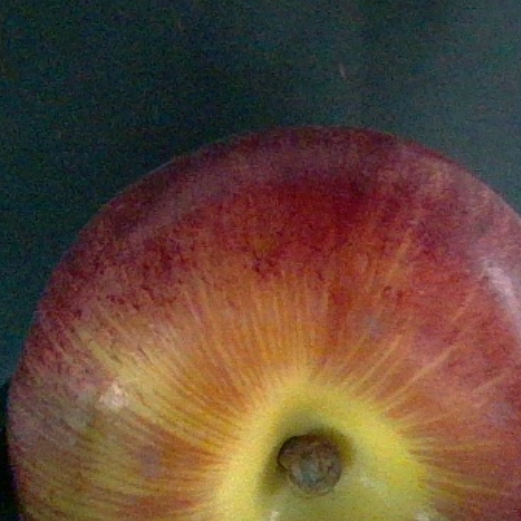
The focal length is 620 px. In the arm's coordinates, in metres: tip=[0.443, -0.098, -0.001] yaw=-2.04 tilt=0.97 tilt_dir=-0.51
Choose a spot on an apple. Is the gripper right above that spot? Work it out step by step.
Apple: pixel (308, 379)
Going straight down, the gripper lands at: (283, 383)
Offset right in the image ≈ -0.003 m
Offset up in the image ≈ -0.008 m
Image right, in the arm's axes = (cos(yaw), sin(yaw)) = (cos(-2.04), sin(-2.04)) = (-0.452, -0.892)
Image up, in the arm's axes = (-sin(yaw), cos(yaw)) = (0.892, -0.452)
Move = offset right × image right + offset up × image up = -0.003 × (-0.452, -0.892) + (-0.008) × (0.892, -0.452) = (-0.006, 0.006) m
New position = tip + move = (0.443, -0.098) + (-0.006, 0.006) = (0.437, -0.092) m
Length of the move = √((-0.006)² + 0.006²) = 0.008 m
Lined up (within 0.02 m)? 0.008 < 0.02, so yes
